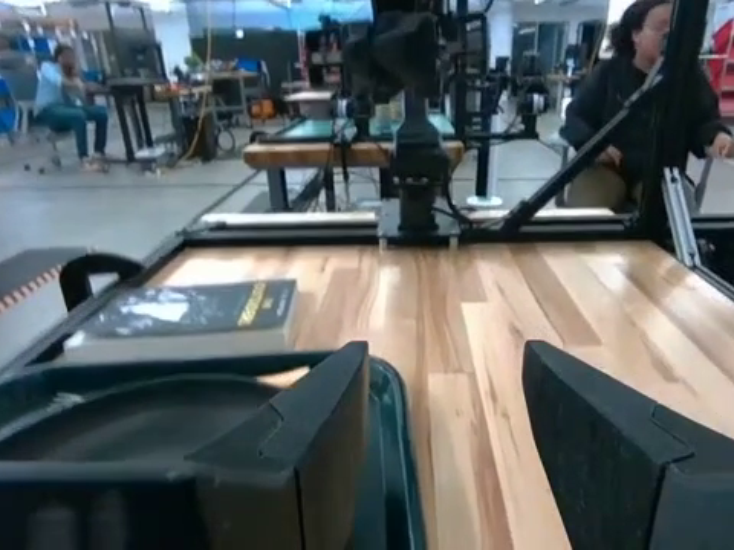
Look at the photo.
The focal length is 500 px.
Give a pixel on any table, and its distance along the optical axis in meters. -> column 587, row 339, 0.494 meters
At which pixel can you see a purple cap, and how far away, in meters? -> I can't see the purple cap here.
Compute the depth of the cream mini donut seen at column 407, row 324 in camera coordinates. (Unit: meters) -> The camera can't see the cream mini donut from here.
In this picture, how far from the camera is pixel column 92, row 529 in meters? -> 0.038 meters, roughly.
